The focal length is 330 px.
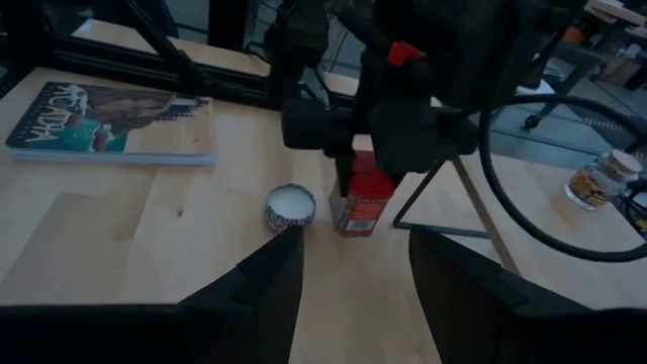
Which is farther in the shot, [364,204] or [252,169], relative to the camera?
[252,169]

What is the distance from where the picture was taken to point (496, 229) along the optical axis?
0.287 metres

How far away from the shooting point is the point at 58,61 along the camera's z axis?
48.9 centimetres

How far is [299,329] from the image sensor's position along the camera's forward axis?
0.322 m

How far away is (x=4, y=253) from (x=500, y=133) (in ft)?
9.297

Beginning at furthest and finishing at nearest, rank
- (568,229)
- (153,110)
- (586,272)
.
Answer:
(153,110)
(568,229)
(586,272)

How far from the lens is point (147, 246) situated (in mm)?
337

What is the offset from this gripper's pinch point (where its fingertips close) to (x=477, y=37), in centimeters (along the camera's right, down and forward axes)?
(7.5, -10.1, 7.6)

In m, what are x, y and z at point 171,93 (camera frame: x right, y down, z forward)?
(-0.248, -0.143, 0.520)

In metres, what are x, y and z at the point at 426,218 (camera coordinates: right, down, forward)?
(0.150, 0.054, 0.496)

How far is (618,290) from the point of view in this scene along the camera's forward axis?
0.277 m

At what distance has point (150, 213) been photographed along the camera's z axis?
0.364 m

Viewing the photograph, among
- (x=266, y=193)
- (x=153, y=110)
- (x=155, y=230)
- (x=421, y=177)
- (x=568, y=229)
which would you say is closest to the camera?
(x=568, y=229)

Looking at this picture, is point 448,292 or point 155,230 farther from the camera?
point 155,230

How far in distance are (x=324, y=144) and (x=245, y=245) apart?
15.8cm

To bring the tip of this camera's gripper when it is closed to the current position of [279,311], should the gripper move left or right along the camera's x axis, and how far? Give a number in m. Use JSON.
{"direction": "left", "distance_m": 0.021}

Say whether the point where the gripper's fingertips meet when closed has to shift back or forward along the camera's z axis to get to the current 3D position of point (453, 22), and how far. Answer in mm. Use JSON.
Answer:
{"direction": "forward", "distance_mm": 76}

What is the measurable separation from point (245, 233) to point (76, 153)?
0.219 metres

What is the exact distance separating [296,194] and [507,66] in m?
0.266

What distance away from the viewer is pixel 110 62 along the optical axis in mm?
524

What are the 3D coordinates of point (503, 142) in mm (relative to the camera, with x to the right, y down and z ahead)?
(1339, -313, 2468)

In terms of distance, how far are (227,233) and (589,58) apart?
10.372ft

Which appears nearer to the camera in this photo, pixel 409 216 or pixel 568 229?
pixel 568 229

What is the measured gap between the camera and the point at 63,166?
14.75 inches

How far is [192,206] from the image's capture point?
38.7 centimetres

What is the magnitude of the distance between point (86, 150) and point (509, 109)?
3.278m

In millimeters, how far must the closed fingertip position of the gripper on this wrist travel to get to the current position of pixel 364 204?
244
